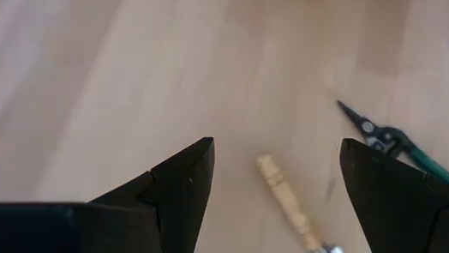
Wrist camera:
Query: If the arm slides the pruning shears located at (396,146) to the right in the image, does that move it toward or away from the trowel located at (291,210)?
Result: away from
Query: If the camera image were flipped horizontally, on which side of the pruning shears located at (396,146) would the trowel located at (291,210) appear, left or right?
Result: right
